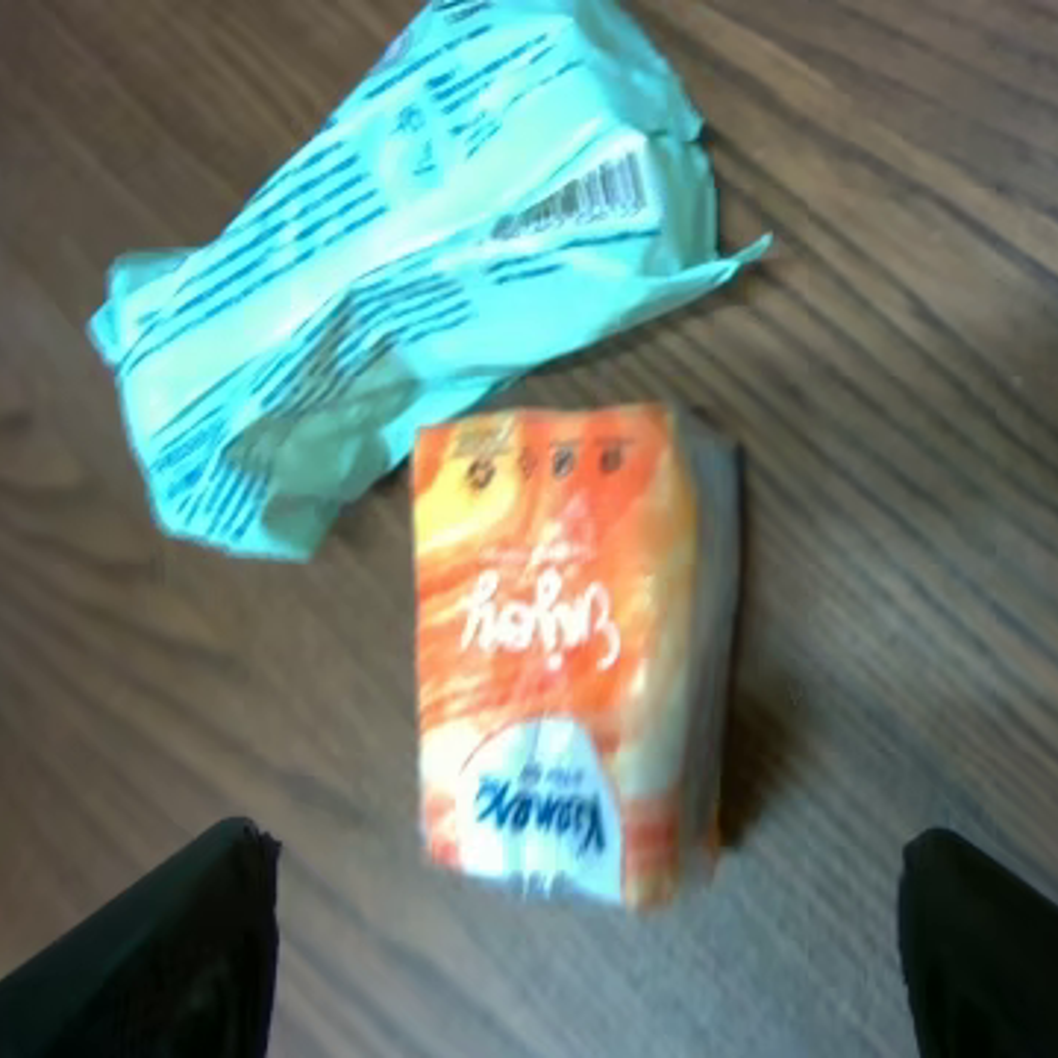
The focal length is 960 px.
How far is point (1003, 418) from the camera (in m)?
0.141
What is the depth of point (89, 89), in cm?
23.4
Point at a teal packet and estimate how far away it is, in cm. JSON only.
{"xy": [480, 230], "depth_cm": 14.9}
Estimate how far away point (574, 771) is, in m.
0.141
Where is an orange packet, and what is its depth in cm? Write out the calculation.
Pixel: (571, 501)
Endpoints: (576, 412), (576, 891)
Span in the image = 891 − 412 = 479 px
Real span ≈ 7.3 cm
Depth = focal length × real span / span in the image = 960 × 7.3 / 479 = 14.6 cm
